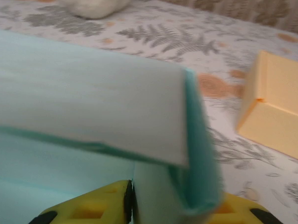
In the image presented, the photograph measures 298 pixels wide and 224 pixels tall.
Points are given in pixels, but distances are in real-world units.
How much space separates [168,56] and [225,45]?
0.376 ft

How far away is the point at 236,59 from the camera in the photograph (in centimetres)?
28.3

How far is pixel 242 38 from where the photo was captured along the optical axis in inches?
13.39

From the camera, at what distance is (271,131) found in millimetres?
162

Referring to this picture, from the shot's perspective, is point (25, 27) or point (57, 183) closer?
point (57, 183)

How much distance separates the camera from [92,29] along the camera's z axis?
292 mm

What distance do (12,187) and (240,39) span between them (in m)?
0.371

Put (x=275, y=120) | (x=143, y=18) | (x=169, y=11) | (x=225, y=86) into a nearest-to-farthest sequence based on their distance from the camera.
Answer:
1. (x=275, y=120)
2. (x=225, y=86)
3. (x=143, y=18)
4. (x=169, y=11)

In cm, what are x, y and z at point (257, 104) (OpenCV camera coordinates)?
(8.7, -0.6, 15.4)

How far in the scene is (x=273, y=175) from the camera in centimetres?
15.3

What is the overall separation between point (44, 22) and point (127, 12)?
0.144 m

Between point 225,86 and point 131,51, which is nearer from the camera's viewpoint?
point 225,86

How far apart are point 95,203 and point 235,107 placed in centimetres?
18.1

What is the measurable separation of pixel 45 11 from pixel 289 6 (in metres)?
0.476

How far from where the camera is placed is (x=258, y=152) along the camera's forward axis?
0.167 meters

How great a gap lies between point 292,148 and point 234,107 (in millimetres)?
65

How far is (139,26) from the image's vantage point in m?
0.322

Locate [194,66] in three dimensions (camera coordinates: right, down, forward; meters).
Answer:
(0.059, -0.059, 0.254)

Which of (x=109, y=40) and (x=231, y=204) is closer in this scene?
(x=231, y=204)

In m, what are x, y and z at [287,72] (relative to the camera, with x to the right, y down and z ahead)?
(0.137, -0.039, 0.189)

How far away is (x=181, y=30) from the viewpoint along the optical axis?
12.96 inches

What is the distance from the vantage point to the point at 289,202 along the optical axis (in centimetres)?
13.8

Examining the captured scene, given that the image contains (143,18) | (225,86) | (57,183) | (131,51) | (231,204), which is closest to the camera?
(231,204)
